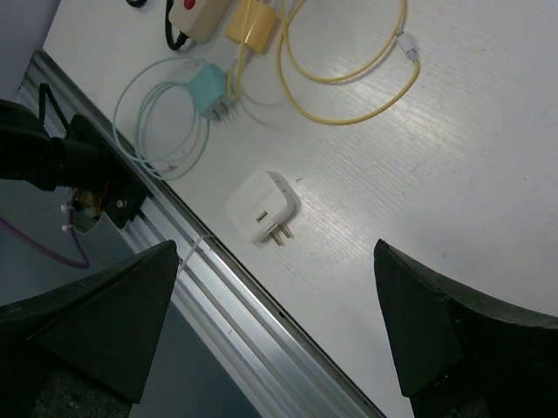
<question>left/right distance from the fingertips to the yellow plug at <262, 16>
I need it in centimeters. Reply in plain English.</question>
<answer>To be in line with the yellow plug at <262, 16>, the fingertips should slide 2.0 centimeters to the left.</answer>
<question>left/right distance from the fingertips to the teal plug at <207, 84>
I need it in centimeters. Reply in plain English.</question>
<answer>To be in line with the teal plug at <207, 84>, the fingertips should slide 8.0 centimeters to the left.</answer>
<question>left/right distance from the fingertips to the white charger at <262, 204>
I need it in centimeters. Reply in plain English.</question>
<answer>To be in line with the white charger at <262, 204>, the fingertips should slide 1.9 centimeters to the left.</answer>
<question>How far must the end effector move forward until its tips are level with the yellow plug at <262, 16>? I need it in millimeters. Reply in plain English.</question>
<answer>The yellow plug at <262, 16> lies ahead of the gripper tips, along the gripper axis, by 286 millimeters.</answer>
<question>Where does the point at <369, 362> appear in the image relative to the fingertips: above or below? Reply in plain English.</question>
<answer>The point at <369, 362> appears below the fingertips in the image.</answer>
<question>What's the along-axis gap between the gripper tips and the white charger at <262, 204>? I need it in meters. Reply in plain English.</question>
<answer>Counting only the direction the gripper points, the white charger at <262, 204> is ahead of the jaw tips by 0.139 meters.</answer>
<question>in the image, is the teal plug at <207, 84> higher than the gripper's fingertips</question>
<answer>Yes.</answer>
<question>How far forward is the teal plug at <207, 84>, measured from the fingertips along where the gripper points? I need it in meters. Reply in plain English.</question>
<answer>Measured along the approach axis, the fingertips are short of the teal plug at <207, 84> by 0.254 meters.</answer>
